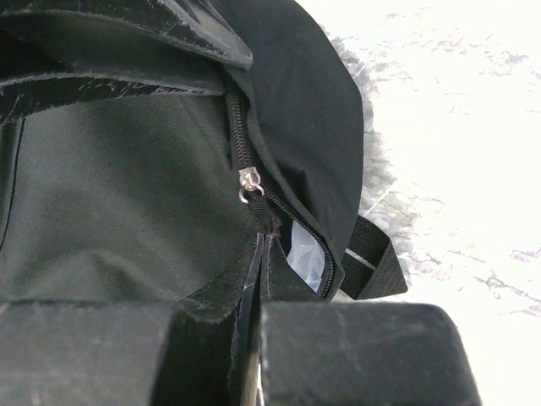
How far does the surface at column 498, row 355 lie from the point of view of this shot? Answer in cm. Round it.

21 cm.

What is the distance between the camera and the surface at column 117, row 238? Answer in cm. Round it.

21 cm.

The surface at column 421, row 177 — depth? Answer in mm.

219 mm.

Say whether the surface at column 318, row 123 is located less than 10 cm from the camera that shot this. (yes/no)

No.

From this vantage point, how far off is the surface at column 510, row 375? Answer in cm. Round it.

20 cm.

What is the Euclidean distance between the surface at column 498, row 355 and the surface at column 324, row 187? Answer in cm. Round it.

15 cm.

